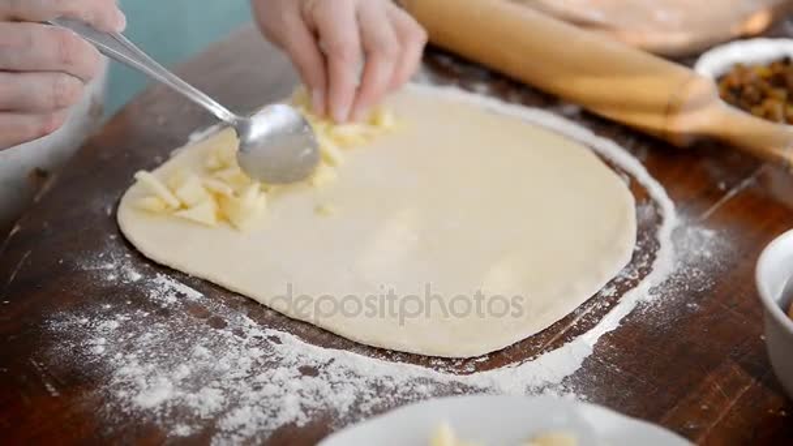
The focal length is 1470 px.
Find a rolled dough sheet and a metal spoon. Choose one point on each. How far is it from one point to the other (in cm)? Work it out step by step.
Rolled dough sheet: at (419, 231), depth ~ 75.9 cm
Metal spoon: at (257, 133), depth ~ 78.3 cm
Difference in the image plane ~ 10.0 cm
Depth difference = 78.3 - 75.9 = 2.4 cm
Total distance = sqrt(difference in the image plane**2 + depth difference**2) = sqrt(10.0**2 + 2.4**2) = 10.3 cm
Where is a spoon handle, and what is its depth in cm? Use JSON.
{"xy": [144, 64], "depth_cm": 73.5}
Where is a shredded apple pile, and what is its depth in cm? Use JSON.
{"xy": [241, 191], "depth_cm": 77.7}
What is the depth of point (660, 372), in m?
0.68
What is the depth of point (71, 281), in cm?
73.2
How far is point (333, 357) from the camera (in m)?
0.69
